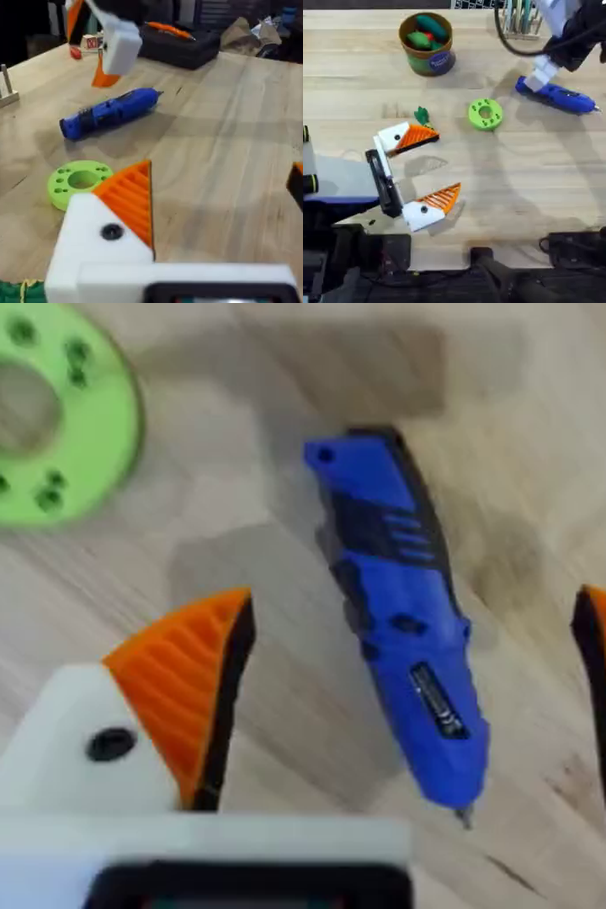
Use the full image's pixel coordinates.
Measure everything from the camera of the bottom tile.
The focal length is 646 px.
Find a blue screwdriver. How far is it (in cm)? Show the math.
Pixel: (401, 662)
Edges: (359, 641), (460, 611)
Span in the image = sqrt((460 - 359)**2 + (641 - 611)**2) = 105 px
Actual span ~ 4.9 cm
Depth = focal length * actual span / span in the image = 646 * 4.9 / 105 = 30.1 cm
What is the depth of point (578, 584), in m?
0.365
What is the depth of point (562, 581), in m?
0.361
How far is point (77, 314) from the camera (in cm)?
24.0
